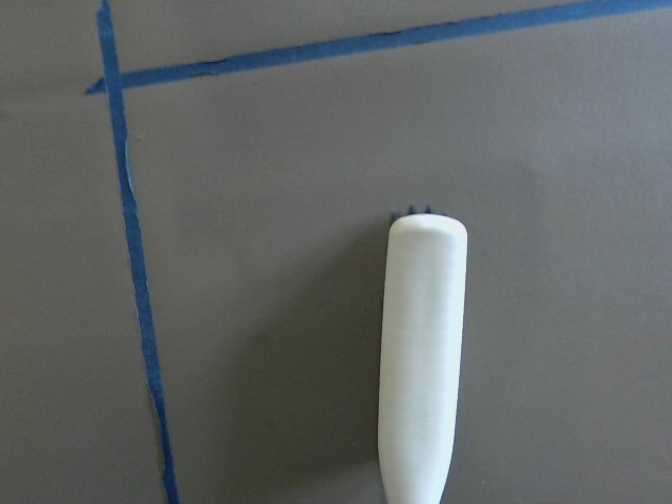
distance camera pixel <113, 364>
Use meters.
0.318
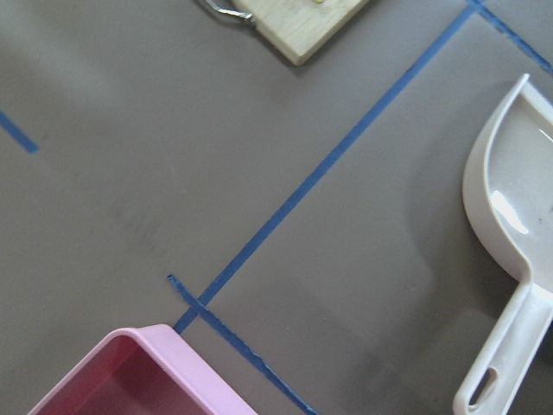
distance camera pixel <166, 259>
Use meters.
0.360
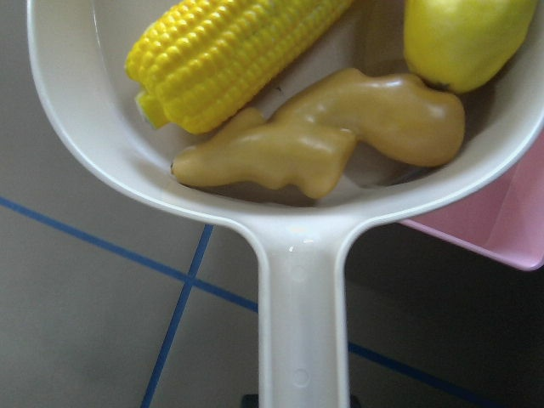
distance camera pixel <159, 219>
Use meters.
0.460
